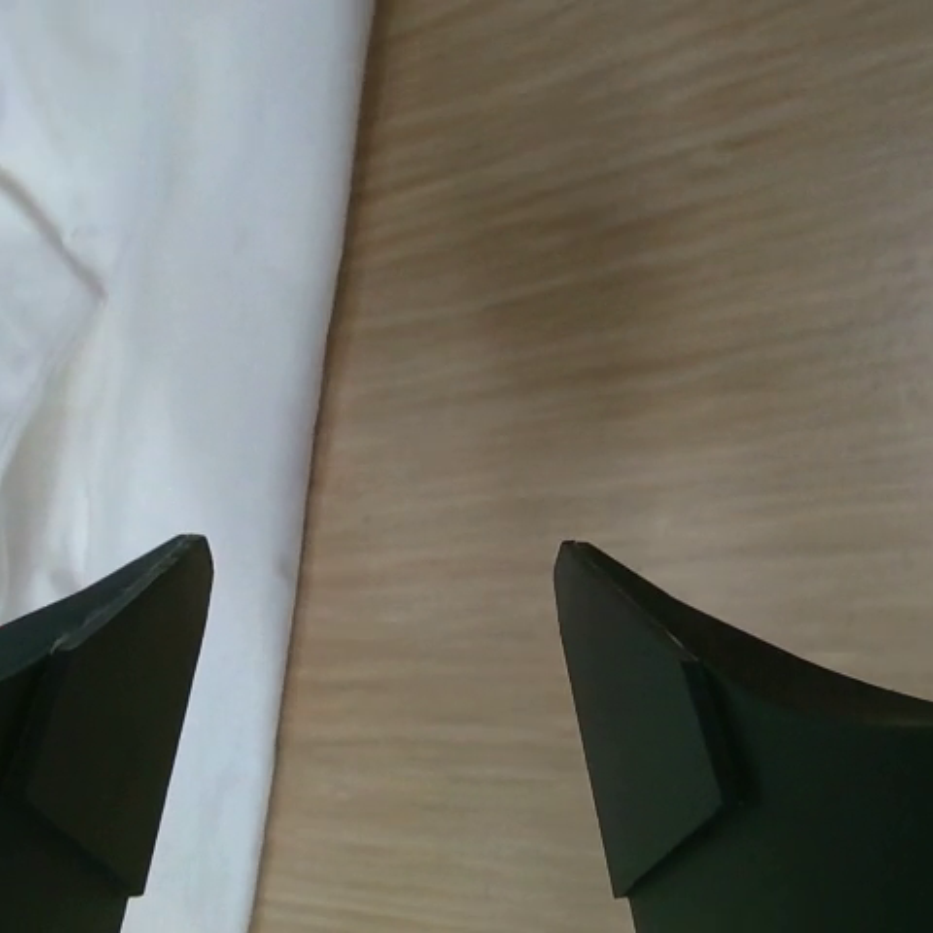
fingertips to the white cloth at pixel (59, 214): 16 cm.
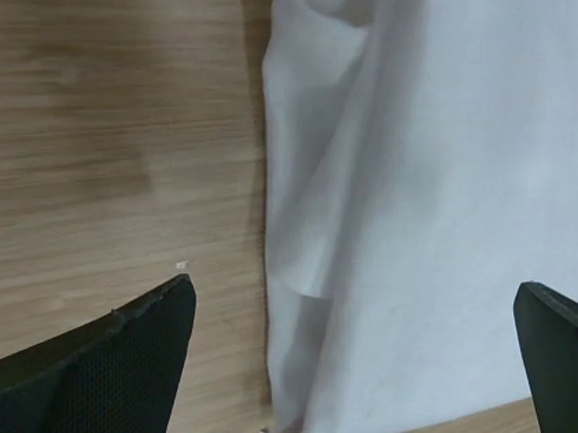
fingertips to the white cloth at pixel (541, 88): 10 cm.
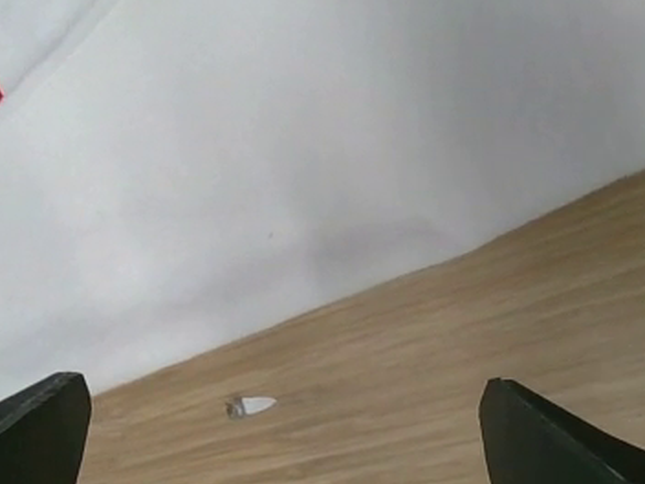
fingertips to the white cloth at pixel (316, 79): 11 cm.
